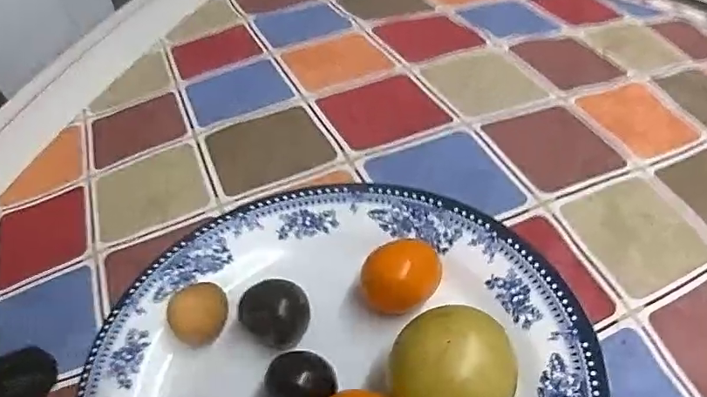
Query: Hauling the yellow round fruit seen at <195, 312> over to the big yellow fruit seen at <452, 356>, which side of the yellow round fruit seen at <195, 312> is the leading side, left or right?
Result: Right
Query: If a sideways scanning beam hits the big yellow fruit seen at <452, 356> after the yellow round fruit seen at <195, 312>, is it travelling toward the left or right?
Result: Right
